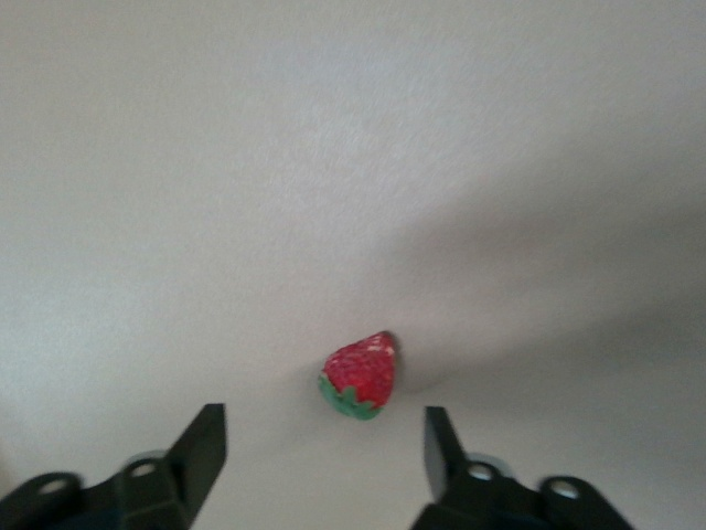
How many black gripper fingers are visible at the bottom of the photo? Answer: There are two black gripper fingers visible.
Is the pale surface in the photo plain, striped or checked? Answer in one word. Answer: Plain
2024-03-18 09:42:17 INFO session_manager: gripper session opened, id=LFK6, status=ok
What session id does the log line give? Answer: The id is LFK6
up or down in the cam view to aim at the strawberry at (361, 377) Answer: Nudge it up.
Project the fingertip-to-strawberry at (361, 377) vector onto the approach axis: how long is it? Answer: 2.0 cm or so.
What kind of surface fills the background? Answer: A plain, pale, off-white surface
